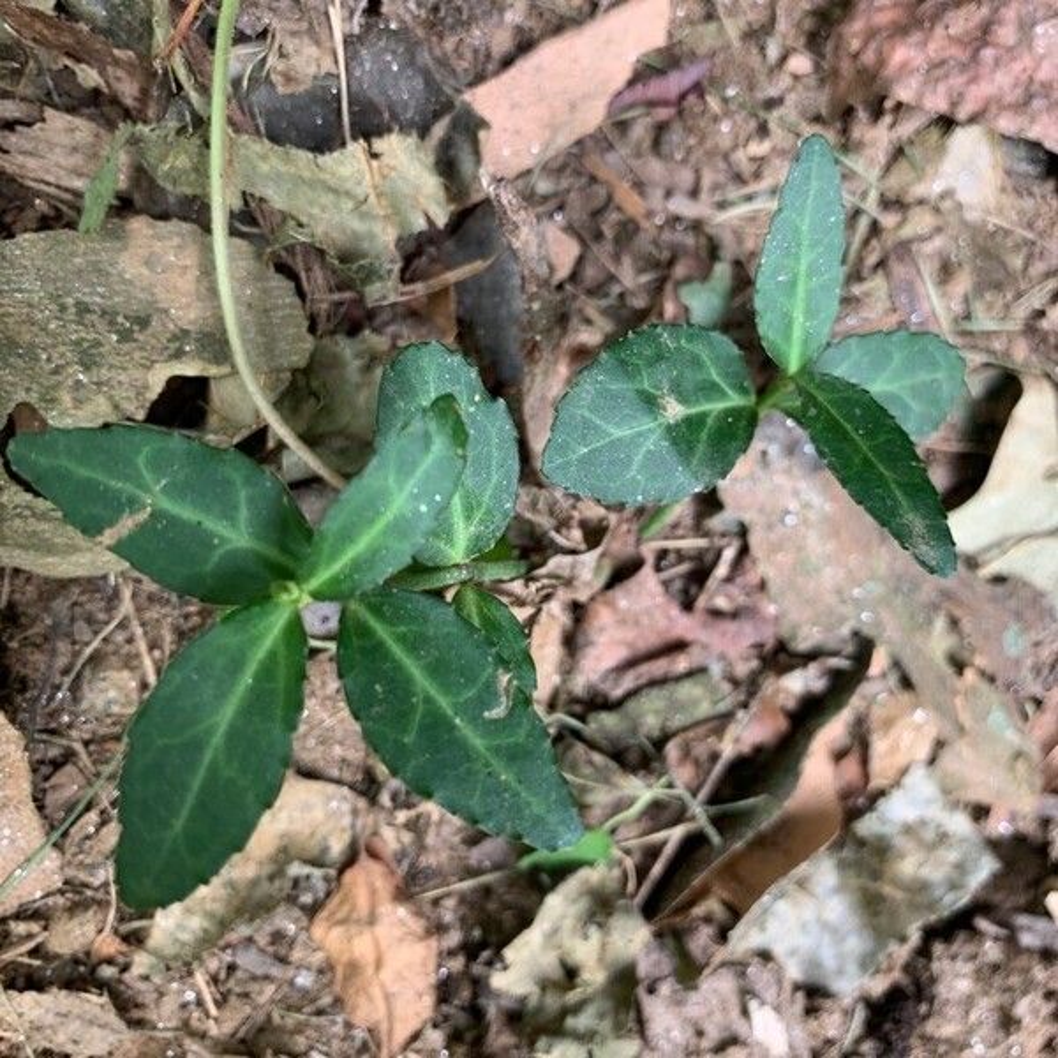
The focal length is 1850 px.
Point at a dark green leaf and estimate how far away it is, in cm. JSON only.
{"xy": [210, 753], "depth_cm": 17.0}
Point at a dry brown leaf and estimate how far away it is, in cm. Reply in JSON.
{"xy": [871, 603], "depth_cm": 22.7}
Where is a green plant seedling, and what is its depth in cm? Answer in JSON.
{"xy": [263, 644], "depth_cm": 17.5}
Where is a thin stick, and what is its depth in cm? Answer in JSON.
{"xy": [700, 803], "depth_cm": 22.5}
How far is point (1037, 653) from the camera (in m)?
0.230
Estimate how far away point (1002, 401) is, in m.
0.226
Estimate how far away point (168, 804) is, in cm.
16.9
